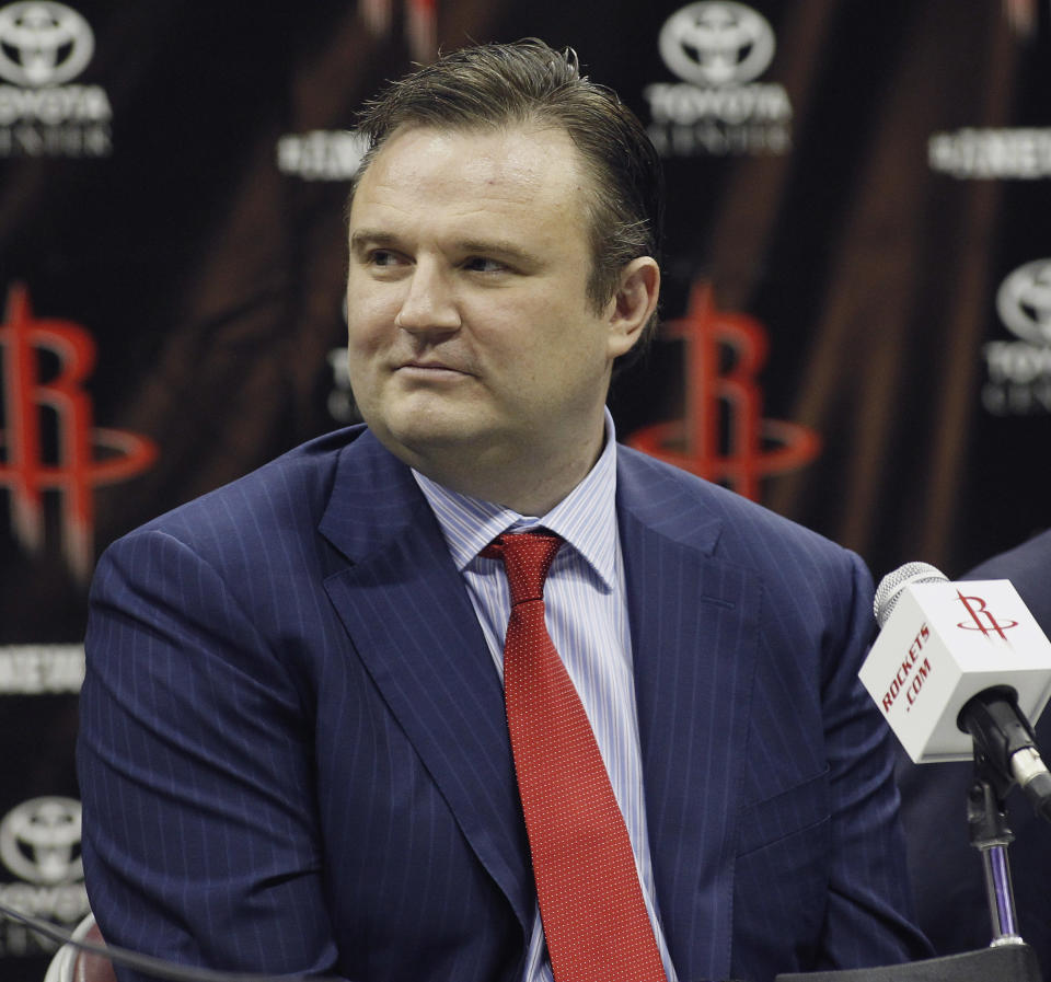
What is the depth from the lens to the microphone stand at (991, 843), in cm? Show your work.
Edges: (980, 762), (1008, 944)
True span across the view ≈ 11.5 cm
Span in the image = sqrt((1008 - 980)^2 + (944 - 762)^2) = 184 px
Focal length ≈ 9780 px
Distance from the camera = focal length * true span / span in the image = 9780 * 11.5 / 184 = 611.2 cm
